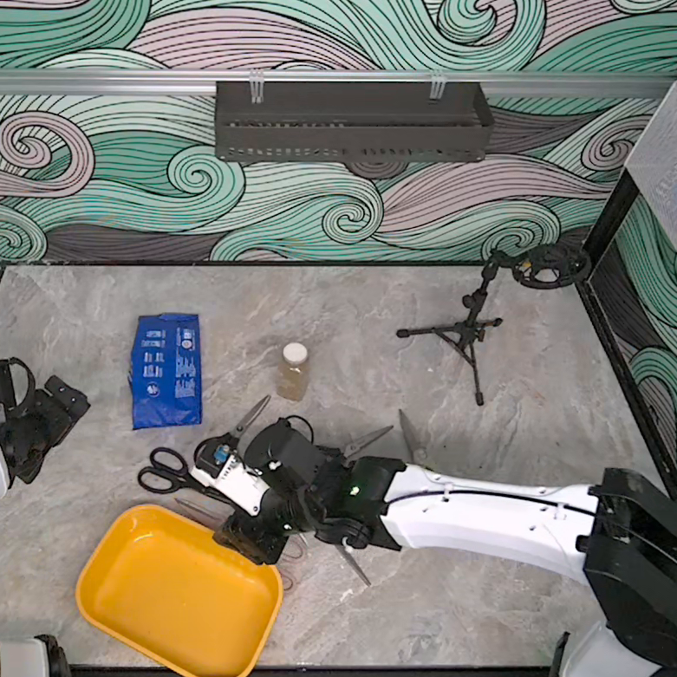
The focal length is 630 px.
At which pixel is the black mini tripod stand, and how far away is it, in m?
(555, 267), 0.843 m
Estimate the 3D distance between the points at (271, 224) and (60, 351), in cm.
45.4
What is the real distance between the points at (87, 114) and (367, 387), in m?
0.648
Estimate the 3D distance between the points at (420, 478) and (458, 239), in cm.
76.9
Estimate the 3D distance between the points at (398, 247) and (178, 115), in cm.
50.3
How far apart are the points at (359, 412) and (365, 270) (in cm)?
32.1
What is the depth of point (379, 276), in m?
1.226
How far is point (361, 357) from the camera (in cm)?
109.9
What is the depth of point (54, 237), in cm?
123.6
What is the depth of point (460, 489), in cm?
54.7
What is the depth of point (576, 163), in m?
1.107
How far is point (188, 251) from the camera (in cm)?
124.9
